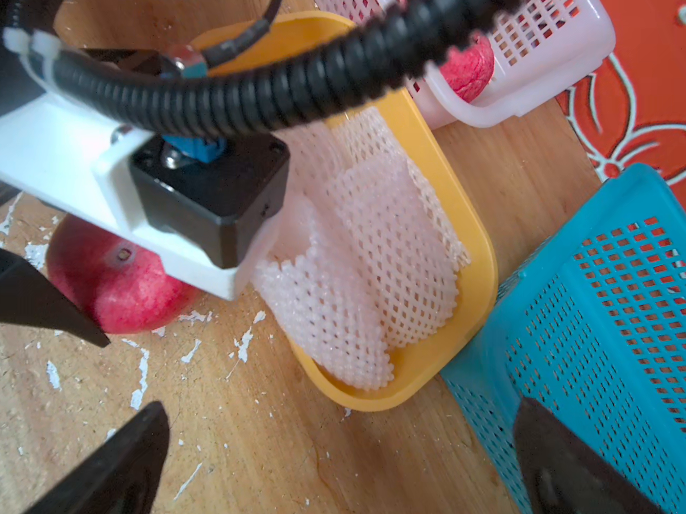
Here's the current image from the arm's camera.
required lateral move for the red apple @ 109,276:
left
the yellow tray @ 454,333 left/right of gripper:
right
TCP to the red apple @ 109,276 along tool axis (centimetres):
7
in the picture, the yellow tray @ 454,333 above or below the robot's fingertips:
above
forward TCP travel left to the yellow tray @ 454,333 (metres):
0.12
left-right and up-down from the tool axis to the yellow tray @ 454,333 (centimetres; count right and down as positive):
(7, 8)
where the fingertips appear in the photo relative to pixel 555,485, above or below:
above
